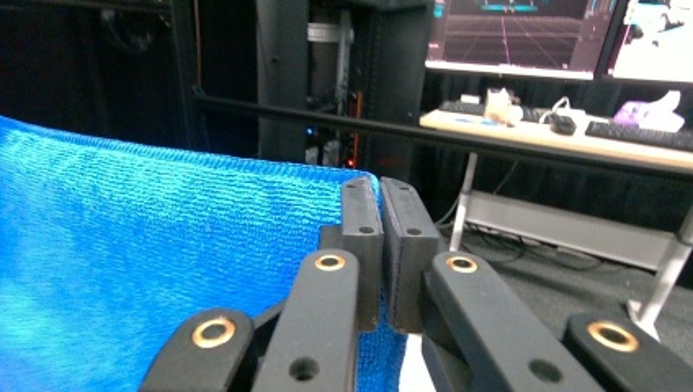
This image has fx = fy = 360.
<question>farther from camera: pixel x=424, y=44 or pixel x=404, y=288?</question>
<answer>That would be pixel x=424, y=44.</answer>
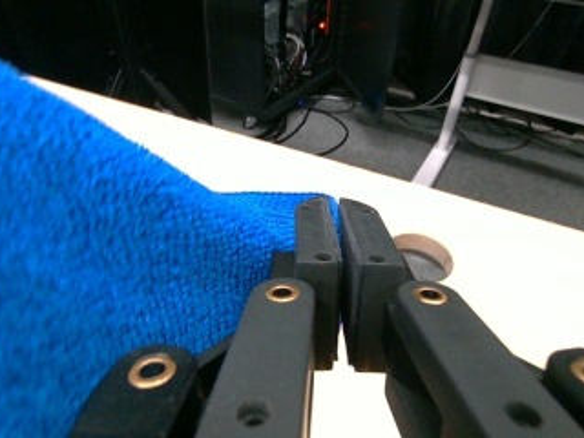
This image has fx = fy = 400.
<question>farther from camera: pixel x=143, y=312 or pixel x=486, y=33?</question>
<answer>That would be pixel x=486, y=33.</answer>
